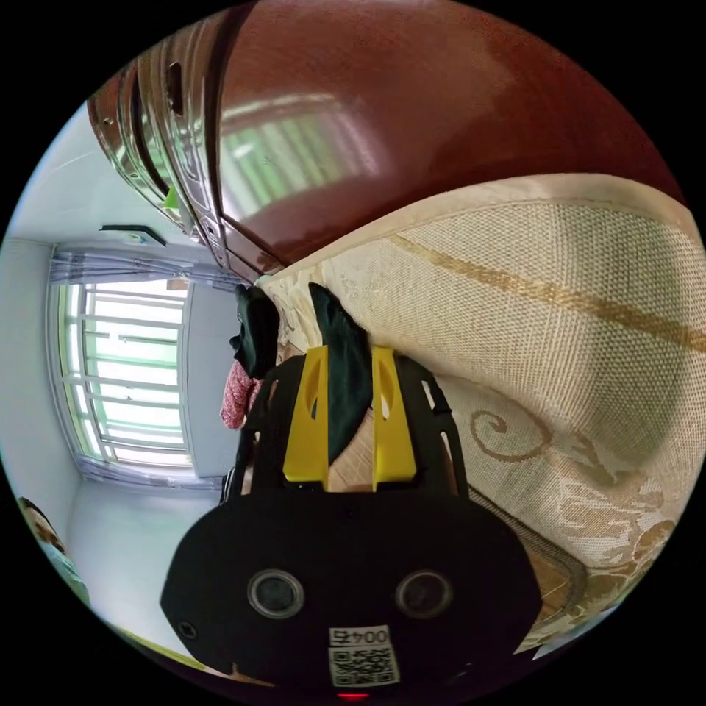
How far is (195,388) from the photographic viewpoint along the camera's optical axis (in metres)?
1.789

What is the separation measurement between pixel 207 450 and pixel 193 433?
0.320 m

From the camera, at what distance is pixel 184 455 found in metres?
1.984

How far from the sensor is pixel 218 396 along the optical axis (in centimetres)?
196.5

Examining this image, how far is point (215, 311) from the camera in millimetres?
1687

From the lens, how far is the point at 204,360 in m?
1.768

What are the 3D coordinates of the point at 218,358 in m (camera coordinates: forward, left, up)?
(1.850, 1.386, -0.004)

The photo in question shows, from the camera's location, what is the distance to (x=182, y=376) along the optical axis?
1676mm

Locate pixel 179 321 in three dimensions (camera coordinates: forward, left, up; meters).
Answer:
(1.511, 1.644, 0.344)

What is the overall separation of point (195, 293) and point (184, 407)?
1229mm

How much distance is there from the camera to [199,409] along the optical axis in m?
1.879

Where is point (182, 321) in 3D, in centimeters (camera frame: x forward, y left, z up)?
(152.2, 162.3, 35.0)

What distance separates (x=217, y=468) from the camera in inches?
86.90

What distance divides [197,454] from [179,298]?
1919 mm

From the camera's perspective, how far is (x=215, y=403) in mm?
1964
